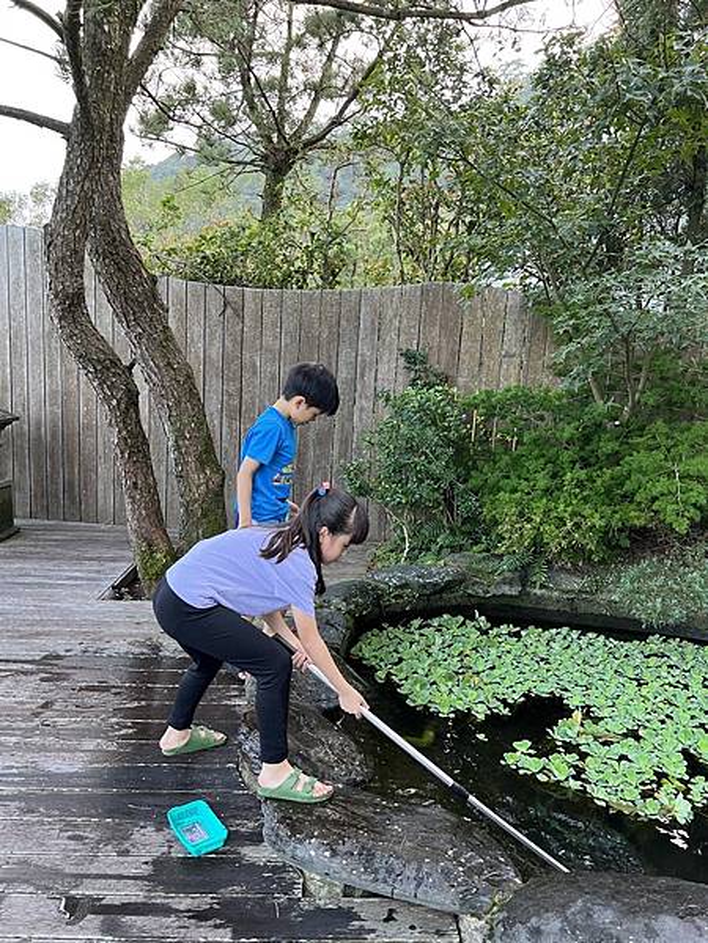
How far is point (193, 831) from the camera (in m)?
1.757
